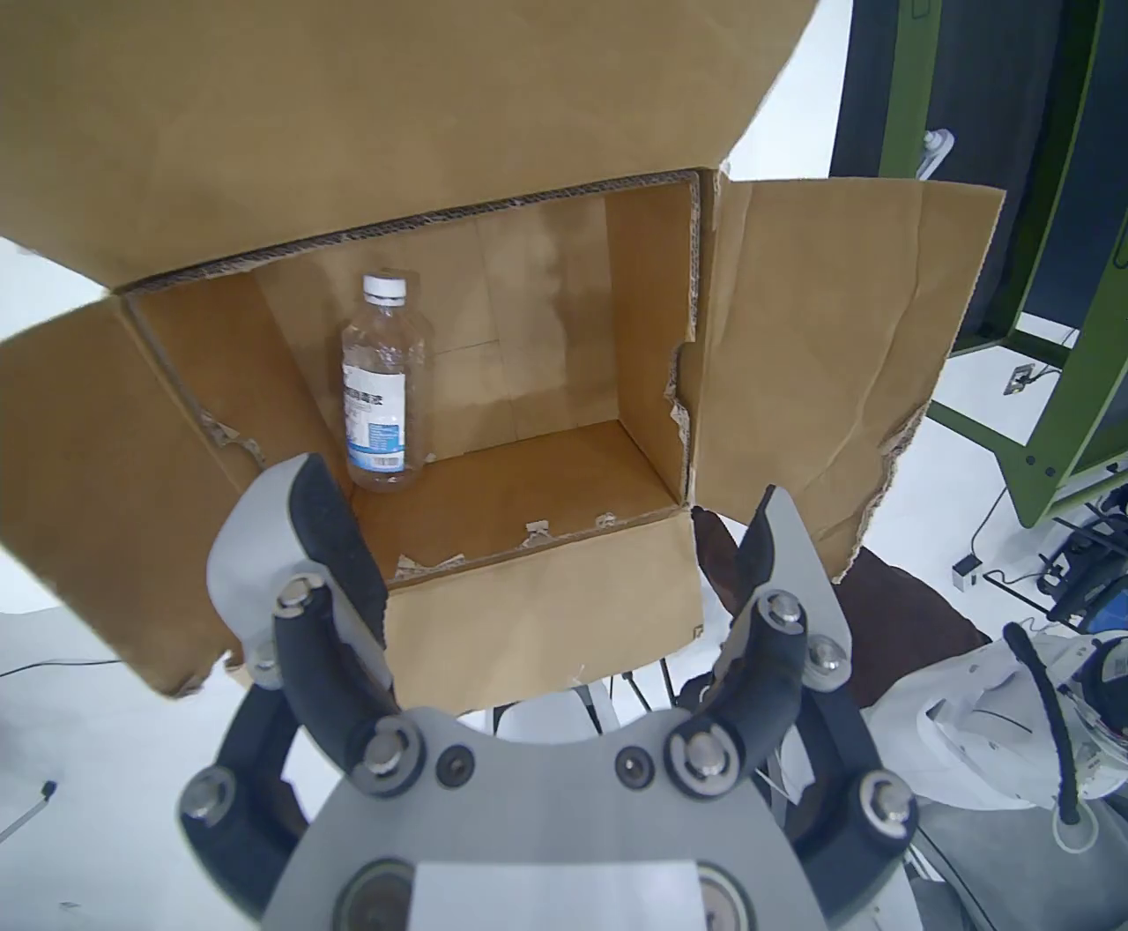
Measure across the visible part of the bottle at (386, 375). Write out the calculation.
Actual span ≈ 18.4 cm
Endpoints: (384, 275), (389, 489)
Span in pixels = √((389 - 384)² + (489 - 275)²) = 214 px
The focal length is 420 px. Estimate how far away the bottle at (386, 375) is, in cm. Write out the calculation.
Depth = focal length · actual span / span in pixels = 420 · 18.4 / 214 = 36.1 cm
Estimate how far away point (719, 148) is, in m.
0.195
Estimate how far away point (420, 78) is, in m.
0.127
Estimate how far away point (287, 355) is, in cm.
35.0
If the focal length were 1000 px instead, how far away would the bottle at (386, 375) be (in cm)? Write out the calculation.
Depth = focal length · actual span / span in pixels = 1000 · 18.4 / 214 = 86.0 cm
